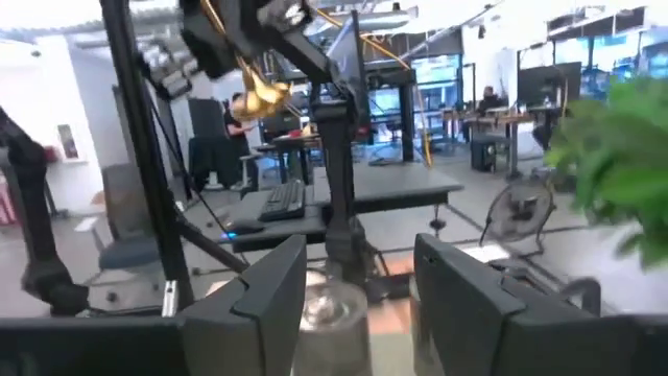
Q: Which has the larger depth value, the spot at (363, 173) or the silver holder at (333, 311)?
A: spot at (363, 173)
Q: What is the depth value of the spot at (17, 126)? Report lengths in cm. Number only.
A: 59.4
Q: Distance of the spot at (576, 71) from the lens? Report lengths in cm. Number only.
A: 382.5
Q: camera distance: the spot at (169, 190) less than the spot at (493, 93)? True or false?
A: true
